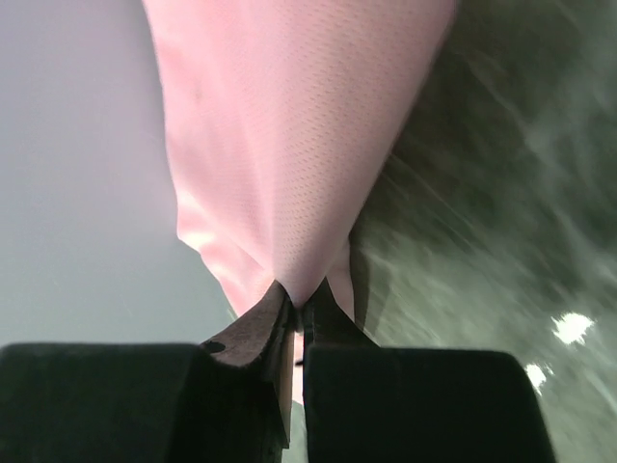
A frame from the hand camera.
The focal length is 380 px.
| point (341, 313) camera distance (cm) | 10 |
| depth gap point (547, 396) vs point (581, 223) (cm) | 3 |
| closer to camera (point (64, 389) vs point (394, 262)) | point (64, 389) |
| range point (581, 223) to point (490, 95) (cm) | 4 |
